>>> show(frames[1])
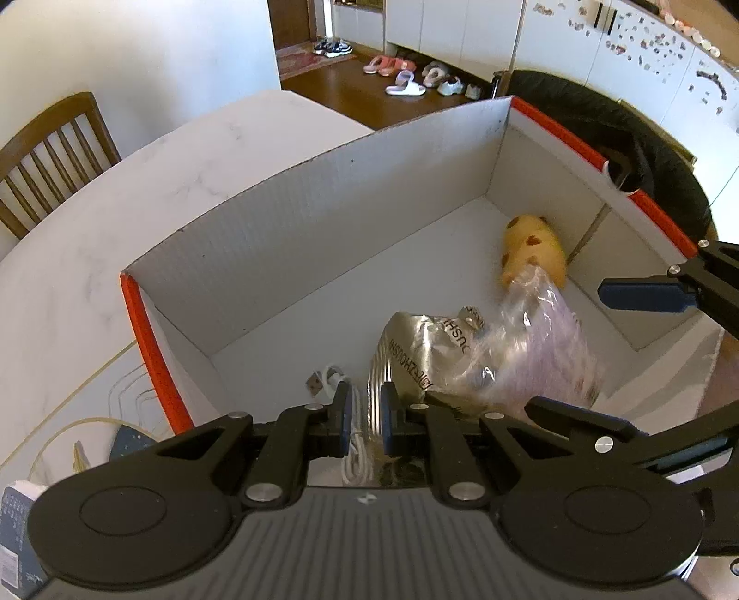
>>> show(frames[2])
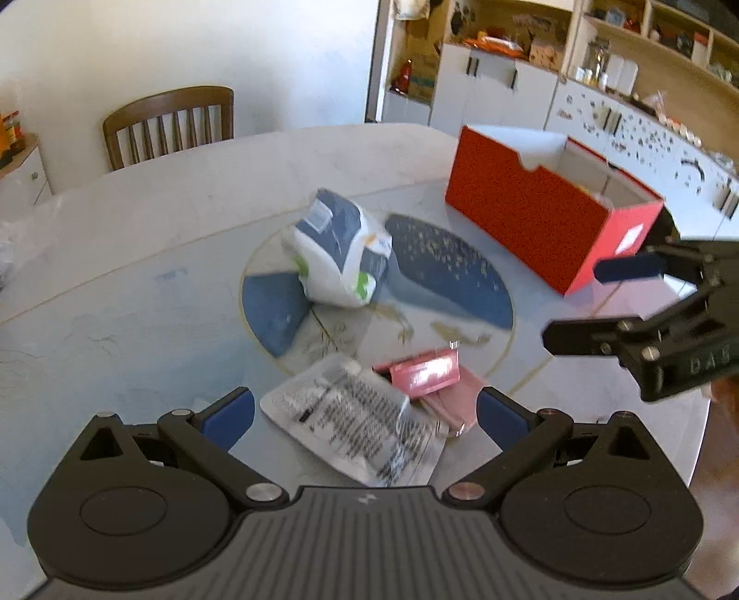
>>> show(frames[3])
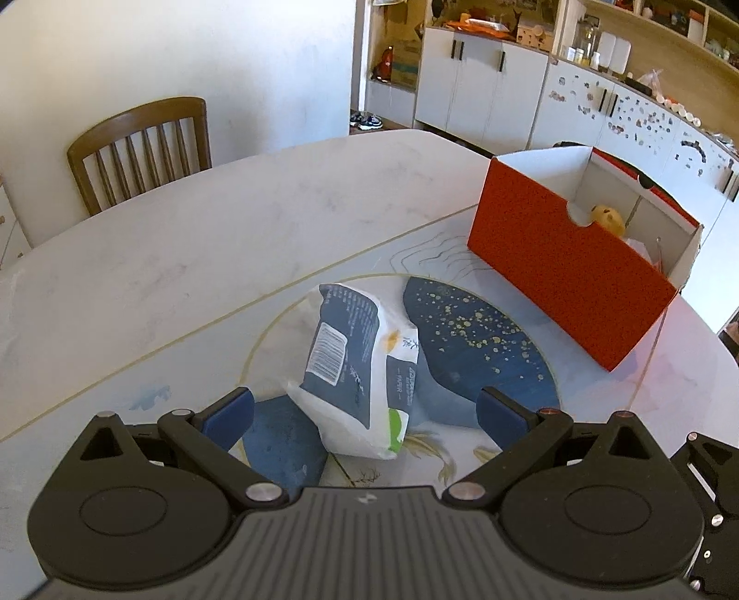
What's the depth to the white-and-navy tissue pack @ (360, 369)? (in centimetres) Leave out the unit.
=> 20.0
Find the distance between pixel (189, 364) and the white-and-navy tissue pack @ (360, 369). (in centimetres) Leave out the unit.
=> 14.3
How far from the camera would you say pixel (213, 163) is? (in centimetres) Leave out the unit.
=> 103.8
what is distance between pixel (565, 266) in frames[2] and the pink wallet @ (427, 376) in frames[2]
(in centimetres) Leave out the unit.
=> 20.9
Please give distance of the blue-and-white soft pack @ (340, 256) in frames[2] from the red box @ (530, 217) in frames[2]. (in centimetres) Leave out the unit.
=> 21.5
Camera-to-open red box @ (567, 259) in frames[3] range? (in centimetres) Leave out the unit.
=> 26.5
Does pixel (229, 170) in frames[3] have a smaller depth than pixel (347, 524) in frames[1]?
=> No
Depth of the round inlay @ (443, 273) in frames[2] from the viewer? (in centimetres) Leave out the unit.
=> 32.8
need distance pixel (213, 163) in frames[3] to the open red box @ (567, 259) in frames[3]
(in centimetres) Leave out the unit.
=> 114.2
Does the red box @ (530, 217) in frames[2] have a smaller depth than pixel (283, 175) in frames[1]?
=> No
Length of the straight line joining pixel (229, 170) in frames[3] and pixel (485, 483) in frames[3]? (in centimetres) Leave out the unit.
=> 52.3
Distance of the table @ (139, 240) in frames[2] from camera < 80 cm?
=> Yes
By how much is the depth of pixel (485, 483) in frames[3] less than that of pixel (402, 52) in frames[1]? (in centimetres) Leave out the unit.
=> 185.7
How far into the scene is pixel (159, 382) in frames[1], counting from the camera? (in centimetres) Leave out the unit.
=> 11.0
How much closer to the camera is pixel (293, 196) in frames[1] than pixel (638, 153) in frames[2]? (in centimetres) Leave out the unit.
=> 113.5
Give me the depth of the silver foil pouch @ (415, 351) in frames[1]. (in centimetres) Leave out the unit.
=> 17.6
